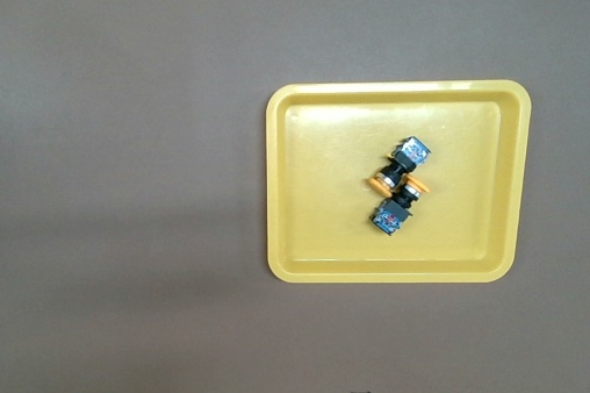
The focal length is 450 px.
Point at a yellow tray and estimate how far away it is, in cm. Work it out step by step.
Location: (331, 134)
Edge pixels: (267, 181), (522, 181)
Apparent span = 522 - 267 = 255 px
True span ≈ 33.4 cm
Distance from the camera = focal length × true span / apparent span = 450 × 33.4 / 255 = 58.9 cm
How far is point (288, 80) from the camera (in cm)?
59.5
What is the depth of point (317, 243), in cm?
64.0
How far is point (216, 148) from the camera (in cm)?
61.8
